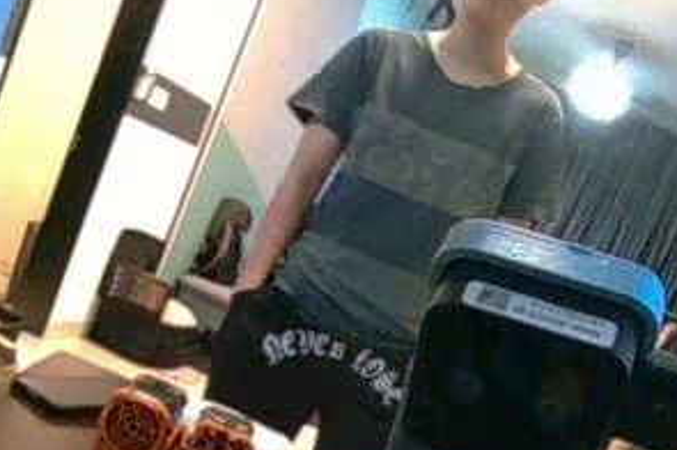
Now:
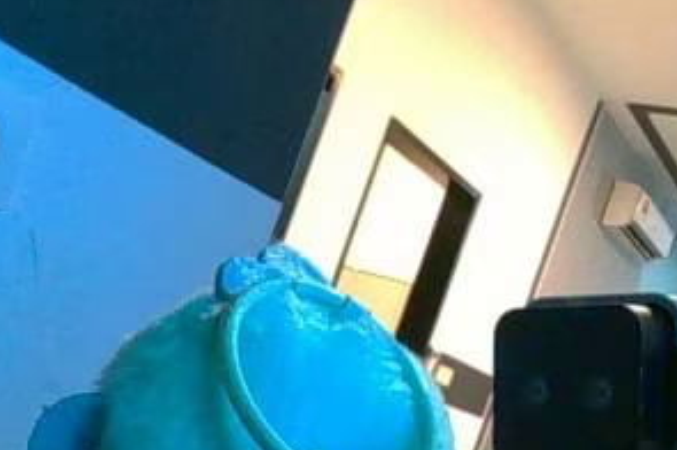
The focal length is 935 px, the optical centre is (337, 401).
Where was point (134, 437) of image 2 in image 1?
moved
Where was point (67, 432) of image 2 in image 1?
moved
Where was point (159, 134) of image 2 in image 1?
out of view
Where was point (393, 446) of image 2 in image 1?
moved
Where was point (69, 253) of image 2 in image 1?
out of view
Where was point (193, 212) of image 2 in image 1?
out of view
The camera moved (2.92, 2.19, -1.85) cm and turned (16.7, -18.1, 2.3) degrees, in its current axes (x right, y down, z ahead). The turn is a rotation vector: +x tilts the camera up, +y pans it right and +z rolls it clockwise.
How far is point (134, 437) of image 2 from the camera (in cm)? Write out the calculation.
In image 1: it moved, so can't triangulate
Depth ~ 13.3 cm
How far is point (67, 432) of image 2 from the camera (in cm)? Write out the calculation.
In image 1: it moved, so can't triangulate
Depth ~ 13.8 cm
